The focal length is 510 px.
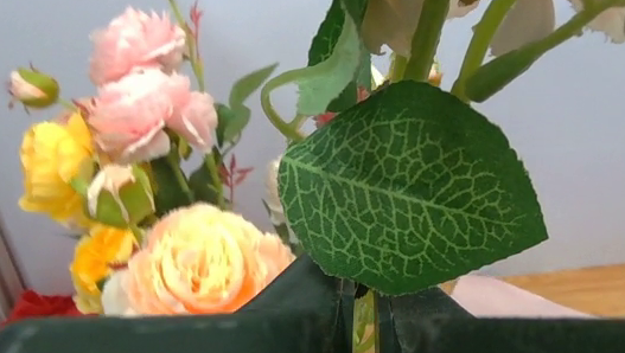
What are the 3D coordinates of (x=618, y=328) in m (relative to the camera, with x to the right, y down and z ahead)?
(0.020, 0.010, 0.032)

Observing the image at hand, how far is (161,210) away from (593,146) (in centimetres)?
63.0

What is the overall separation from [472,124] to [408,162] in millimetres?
13

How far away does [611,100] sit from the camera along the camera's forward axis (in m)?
0.676

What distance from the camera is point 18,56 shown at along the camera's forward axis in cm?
61.2

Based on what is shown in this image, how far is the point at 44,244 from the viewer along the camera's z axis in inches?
29.00

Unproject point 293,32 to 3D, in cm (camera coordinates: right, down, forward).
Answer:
(-2.1, -17.2, 61.3)

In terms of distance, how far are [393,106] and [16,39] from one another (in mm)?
631

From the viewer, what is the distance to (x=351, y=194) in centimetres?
8.9

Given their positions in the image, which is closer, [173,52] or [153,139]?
[153,139]

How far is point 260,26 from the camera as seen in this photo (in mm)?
608

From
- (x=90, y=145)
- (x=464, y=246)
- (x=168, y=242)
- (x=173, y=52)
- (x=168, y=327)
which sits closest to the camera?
(x=168, y=327)

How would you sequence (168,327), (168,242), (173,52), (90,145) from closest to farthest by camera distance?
(168,327) < (168,242) < (90,145) < (173,52)

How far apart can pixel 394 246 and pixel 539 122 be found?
0.679 m

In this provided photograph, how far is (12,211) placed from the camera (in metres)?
0.709

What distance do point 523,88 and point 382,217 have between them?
64.8cm

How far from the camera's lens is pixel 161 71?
35.0 cm

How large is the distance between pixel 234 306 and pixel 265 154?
1.537 ft

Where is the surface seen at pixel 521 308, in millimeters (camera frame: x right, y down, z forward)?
(319, 203, 754)

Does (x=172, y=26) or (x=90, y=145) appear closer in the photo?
(x=90, y=145)

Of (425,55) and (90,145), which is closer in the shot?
(425,55)

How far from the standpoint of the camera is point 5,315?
72.7cm

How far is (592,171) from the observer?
0.734 m
